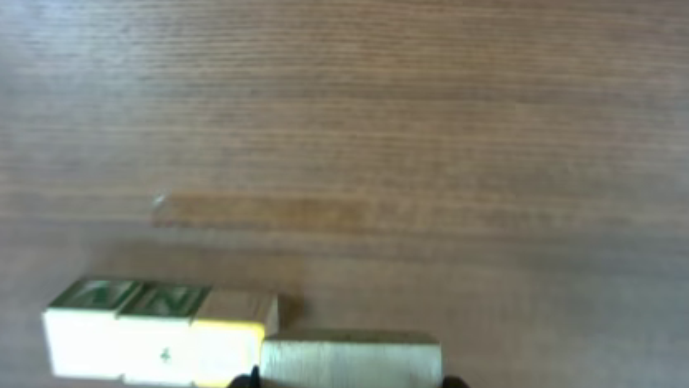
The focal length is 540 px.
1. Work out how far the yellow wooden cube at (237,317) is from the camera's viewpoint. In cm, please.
Roughly 21.3 centimetres
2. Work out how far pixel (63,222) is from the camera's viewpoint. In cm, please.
Roughly 23.2 centimetres
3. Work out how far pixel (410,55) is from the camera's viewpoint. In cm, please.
Roughly 20.5 centimetres
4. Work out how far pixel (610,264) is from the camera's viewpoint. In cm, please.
Roughly 22.4 centimetres
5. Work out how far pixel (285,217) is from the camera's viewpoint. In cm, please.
Roughly 22.6 centimetres
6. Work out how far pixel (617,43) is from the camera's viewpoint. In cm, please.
Roughly 19.9 centimetres
